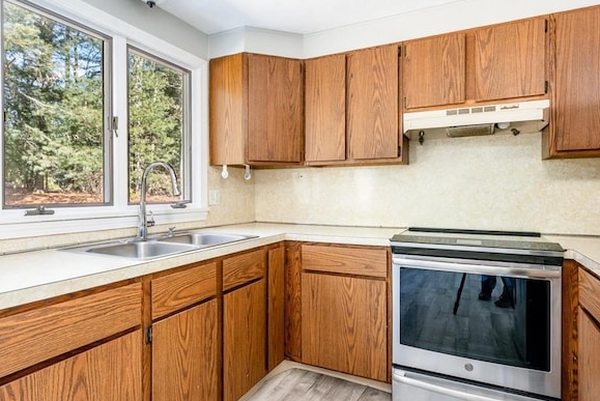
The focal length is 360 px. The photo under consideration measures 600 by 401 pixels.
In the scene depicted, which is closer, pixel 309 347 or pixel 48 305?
pixel 48 305

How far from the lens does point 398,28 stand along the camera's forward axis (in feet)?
7.98

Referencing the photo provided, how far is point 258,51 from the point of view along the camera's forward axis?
2.58 meters

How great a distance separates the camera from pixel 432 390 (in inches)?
75.9

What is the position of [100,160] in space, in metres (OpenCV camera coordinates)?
(-1.08, -0.22, 1.95)

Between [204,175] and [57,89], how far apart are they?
1041 millimetres

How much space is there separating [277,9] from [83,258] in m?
1.87

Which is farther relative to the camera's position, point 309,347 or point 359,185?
point 359,185

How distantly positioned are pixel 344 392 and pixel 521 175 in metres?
1.72

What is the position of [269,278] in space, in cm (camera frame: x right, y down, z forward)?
(-18, 47, 218)

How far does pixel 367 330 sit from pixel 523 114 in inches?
57.1

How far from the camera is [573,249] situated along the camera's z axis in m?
1.73

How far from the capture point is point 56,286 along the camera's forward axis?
3.50 feet

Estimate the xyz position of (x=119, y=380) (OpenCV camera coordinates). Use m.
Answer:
(-0.64, 0.64, 1.26)

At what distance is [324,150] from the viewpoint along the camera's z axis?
8.58 ft

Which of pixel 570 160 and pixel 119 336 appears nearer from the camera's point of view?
pixel 119 336

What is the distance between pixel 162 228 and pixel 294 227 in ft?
3.08

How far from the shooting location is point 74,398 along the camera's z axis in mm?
1120

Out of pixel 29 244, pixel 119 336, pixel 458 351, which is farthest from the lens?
pixel 458 351

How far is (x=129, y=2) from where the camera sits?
6.68ft

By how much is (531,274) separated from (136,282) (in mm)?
1764

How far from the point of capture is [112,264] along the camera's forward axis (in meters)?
1.29

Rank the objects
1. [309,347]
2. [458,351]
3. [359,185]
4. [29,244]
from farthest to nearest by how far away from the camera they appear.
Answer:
[359,185] > [309,347] > [458,351] > [29,244]
